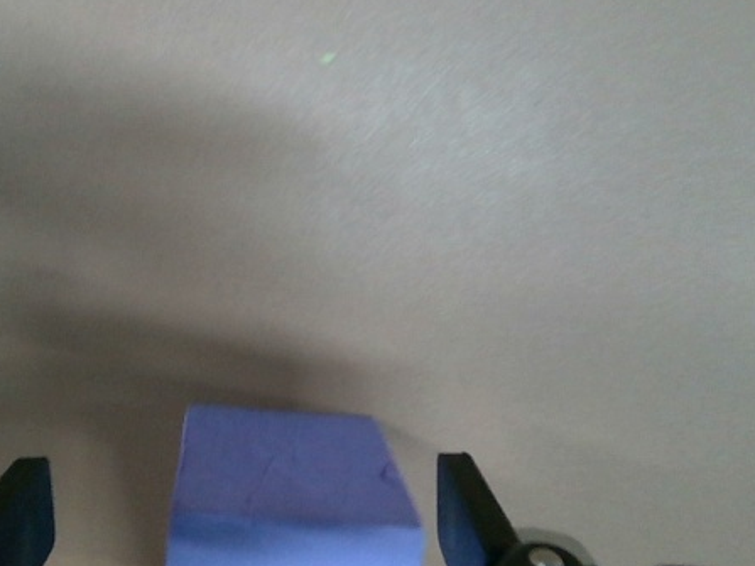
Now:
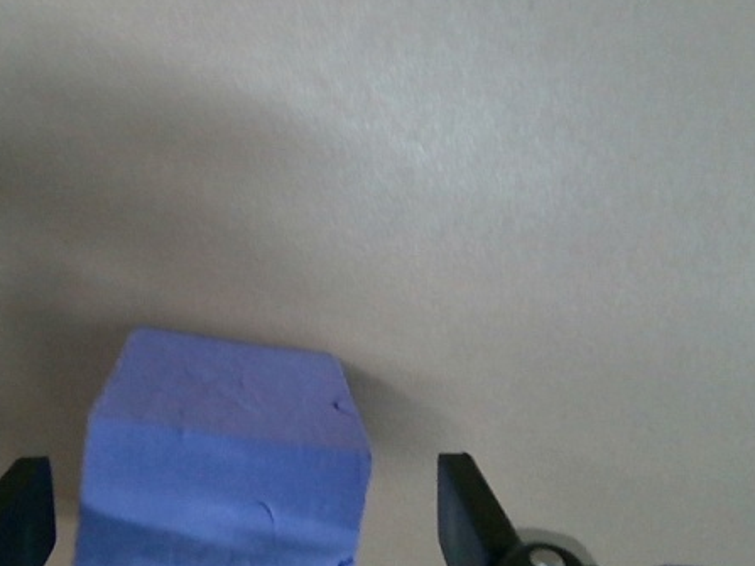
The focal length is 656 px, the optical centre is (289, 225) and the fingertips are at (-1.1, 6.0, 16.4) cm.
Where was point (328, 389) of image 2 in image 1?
[374, 458]
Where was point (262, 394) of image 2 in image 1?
[316, 469]
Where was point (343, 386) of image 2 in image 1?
[386, 452]
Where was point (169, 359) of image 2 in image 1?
[226, 439]
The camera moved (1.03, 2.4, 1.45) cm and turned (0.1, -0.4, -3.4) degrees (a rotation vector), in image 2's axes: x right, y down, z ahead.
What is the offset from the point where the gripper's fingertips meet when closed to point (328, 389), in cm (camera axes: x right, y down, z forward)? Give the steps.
Match in image 1: (374, 458)
Lens distortion: small
With the camera's turn undone = (374, 458) rotated by (-0.1, 0.4, 3.4) degrees = (365, 464)
Shift in y = 464 - 389 = 75 px
Pixels from centre = 464 - 225 = 239 px
Depth = (focal length * move down - pixels from centre * move ahead) / shift = (656 * 2.4 - 239 * 1.45) / 75 = (1574.4 - 346.55) / 75 = 1227.85 / 75 = 16.4 cm
Right of the camera = (x - centre x) * depth / focal length = (328 - 289) * 16.4 / 656 = 1.0 cm
Down from the camera = (y - centre y) * depth / focal length = (389 - 225) * 16.4 / 656 = 4.1 cm
Offset = (right, down, depth) - fingertips = (1.0, 4.1, 16.4) - (-1.1, 6.0, 16.4) = (2.1, -1.9, 0.0) cm
Is that point where the fingertips would close? no
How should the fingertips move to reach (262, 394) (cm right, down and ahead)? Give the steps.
Match in image 1: (316, 469)
Lens distortion: small
With the camera's turn undone = (316, 469) rotated by (-0.1, 0.4, 3.4) degrees = (306, 472)
Shift in y = 472 - 394 = 78 px
Pixels from centre = 472 - 225 = 247 px
Depth = (focal length * move down - pixels from centre * move ahead) / shift = (656 * 2.4 - 247 * 1.45) / 78 = (1574.4 - 358.15) / 78 = 1216.25 / 78 = 15.6 cm
Right of the camera = (x - centre x) * depth / focal length = (262 - 289) * 15.6 / 656 = -0.6 cm
Down from the camera = (y - centre y) * depth / focal length = (394 - 225) * 15.6 / 656 = 4.0 cm
Offset = (right, down, depth) - fingertips = (-0.6, 4.0, 15.6) - (-1.1, 6.0, 16.4) = (0.5, -2.0, -0.8) cm
Is that point where the fingertips would close? no
